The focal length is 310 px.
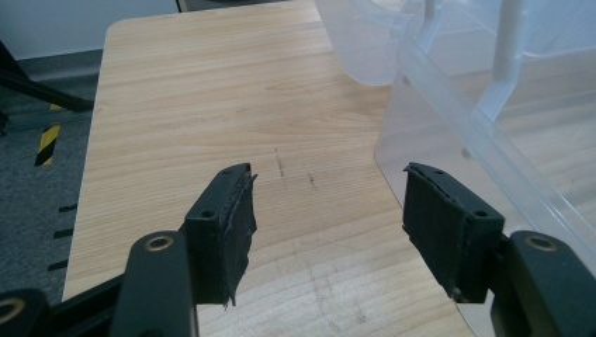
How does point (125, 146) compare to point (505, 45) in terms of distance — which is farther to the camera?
point (125, 146)

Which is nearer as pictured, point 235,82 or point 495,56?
point 495,56

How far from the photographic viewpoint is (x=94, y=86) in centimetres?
122.2

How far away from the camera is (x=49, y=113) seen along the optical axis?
1.113 metres

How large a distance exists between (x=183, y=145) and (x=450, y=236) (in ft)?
0.746

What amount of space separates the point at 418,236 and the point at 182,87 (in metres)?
0.276

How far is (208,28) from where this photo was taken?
372 millimetres

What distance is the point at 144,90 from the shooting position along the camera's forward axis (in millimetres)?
299

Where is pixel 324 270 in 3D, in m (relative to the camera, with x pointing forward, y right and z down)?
(0.194, 0.016, 0.065)

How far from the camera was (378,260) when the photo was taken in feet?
0.652

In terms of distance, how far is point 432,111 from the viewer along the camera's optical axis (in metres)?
0.168

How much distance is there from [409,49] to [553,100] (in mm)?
232

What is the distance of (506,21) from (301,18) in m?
0.313

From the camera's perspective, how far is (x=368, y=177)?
24.0 centimetres

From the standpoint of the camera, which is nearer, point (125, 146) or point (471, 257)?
point (471, 257)

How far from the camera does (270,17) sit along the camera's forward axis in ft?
1.289

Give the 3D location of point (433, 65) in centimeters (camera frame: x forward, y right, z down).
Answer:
(15.4, 6.8, -5.2)
